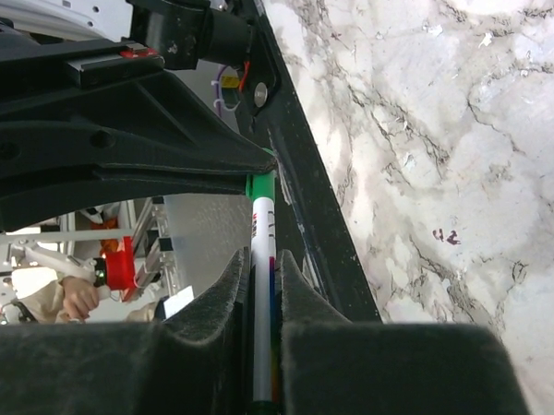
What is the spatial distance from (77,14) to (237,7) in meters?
0.207

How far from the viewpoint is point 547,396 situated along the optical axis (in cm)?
20.5

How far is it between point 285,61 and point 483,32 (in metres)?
0.232

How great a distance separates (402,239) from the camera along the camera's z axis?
0.948 feet

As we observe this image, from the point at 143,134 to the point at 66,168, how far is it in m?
0.037

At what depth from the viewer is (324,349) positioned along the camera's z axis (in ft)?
0.109

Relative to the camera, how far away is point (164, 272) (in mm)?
838

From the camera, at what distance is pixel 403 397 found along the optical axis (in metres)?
0.030

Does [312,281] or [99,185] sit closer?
[99,185]

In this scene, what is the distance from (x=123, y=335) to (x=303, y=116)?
37.8cm

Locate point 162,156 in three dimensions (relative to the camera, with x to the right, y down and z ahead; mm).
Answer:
(-52, -23, 164)

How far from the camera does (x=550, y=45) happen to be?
0.657 feet

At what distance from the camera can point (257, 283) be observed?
4.88 inches

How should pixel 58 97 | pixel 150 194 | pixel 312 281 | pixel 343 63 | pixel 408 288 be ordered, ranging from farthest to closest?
pixel 312 281
pixel 343 63
pixel 408 288
pixel 150 194
pixel 58 97

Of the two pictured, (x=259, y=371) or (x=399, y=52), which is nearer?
(x=259, y=371)

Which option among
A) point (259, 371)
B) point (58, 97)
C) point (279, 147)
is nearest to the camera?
point (259, 371)

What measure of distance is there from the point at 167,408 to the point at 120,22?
0.436 m

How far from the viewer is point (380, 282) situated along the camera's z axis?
0.309 m

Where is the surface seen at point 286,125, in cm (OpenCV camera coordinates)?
(1.1, -9.5, 42.1)

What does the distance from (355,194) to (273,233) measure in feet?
0.634

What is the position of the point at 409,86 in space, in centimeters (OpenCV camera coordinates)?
(10.3, -9.5, 27.9)

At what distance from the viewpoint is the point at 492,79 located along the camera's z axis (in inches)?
8.94

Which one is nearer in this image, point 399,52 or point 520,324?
point 520,324
